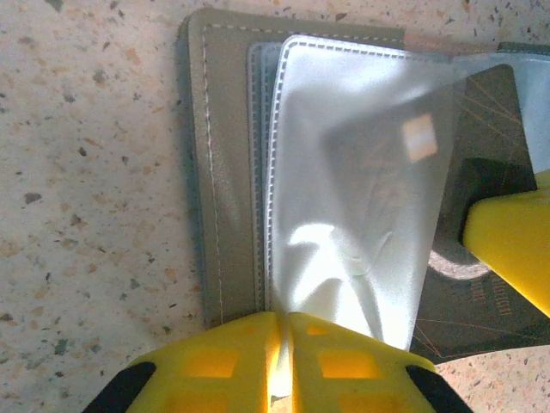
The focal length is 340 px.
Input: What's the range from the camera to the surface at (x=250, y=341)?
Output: 2.8 in.
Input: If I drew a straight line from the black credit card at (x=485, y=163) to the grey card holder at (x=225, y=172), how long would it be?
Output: 3.2 in.
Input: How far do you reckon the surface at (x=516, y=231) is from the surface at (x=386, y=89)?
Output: 2.0 in.
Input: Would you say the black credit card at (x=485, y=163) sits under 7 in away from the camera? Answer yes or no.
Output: Yes.
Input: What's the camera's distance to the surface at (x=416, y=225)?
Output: 3.9 in.
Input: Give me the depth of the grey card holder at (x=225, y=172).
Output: 3.3 in.
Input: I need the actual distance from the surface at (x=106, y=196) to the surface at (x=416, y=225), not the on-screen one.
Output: 3.3 in.
